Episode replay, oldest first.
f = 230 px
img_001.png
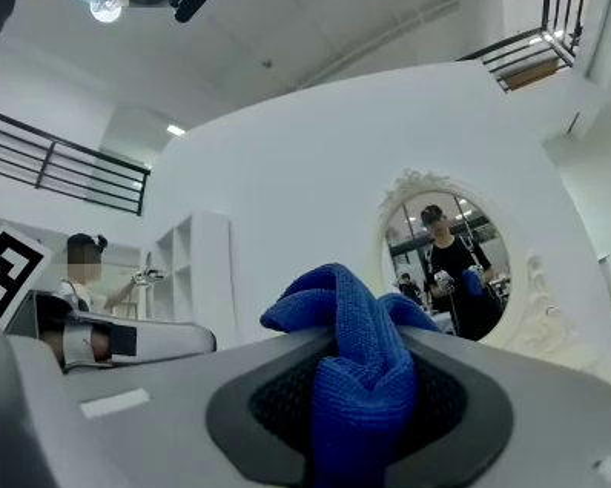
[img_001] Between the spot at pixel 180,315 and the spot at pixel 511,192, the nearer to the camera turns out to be the spot at pixel 511,192.
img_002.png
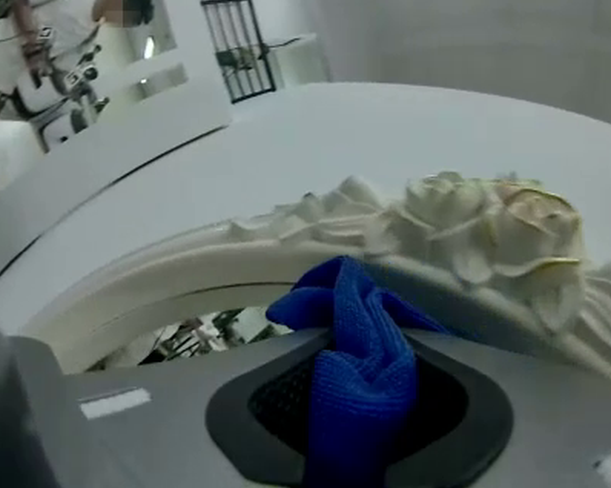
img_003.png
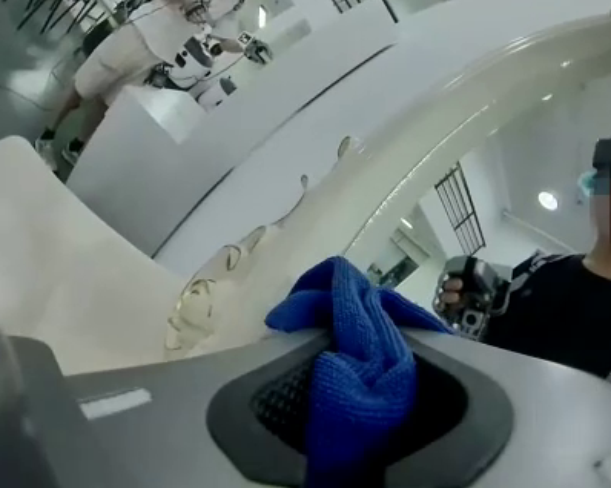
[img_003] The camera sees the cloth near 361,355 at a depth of 8.1 centimetres.
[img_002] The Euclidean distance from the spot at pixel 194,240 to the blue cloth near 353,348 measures 15.2 centimetres.
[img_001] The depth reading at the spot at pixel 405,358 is 7.6 centimetres.
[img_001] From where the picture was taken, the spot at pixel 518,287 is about 51.3 centimetres away.
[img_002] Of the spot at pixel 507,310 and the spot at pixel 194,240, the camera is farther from the spot at pixel 194,240.
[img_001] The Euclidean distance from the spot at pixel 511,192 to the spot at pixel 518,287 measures 31.5 centimetres.
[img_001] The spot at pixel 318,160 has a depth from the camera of 111.6 centimetres.
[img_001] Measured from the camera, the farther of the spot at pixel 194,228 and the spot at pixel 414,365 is the spot at pixel 194,228.
